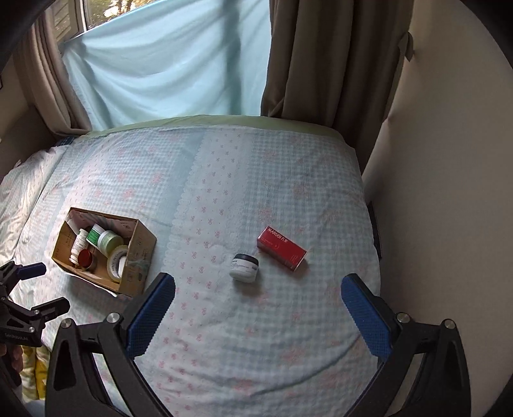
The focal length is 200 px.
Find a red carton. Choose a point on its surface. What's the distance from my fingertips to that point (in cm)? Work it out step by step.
Where the fingertips would meet: pixel (258, 274), depth ≈ 12.9 cm
Red carton: pixel (271, 242), depth ≈ 40.6 cm
Ahead = object depth - fingertip depth = 40.6 - 12.9 = 27.7 cm
Right of the fingertips ≈ 3.0 cm
Down from the fingertips ≈ 1.1 cm
Total distance = √(ahead² + right² + down²) = √(27.7² + 3.0² + 1.1²) = 27.9 cm
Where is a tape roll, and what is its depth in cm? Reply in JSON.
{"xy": [113, 262], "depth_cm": 39.0}
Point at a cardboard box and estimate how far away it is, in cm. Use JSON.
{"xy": [109, 223], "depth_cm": 40.8}
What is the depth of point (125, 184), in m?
0.545
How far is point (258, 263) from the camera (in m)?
0.394
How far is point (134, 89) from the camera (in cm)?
75.9
